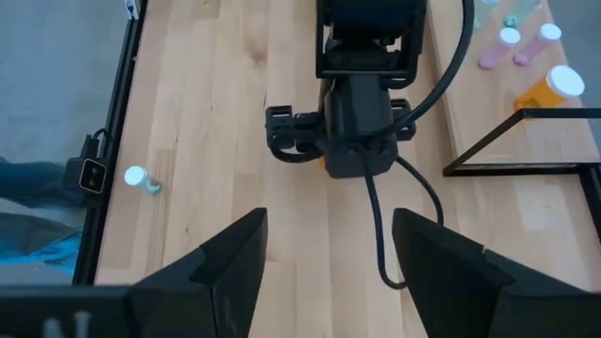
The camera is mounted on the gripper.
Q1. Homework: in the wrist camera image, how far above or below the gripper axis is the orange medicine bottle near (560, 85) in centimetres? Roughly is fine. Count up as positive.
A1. 2

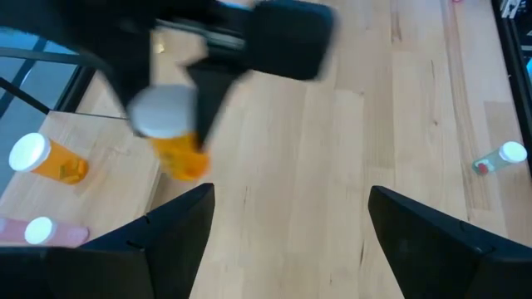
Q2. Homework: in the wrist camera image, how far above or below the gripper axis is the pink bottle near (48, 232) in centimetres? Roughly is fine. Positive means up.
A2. -11

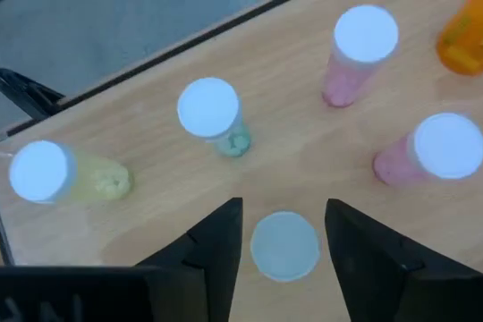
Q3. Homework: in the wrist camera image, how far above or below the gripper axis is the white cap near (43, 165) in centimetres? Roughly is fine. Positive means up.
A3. 1

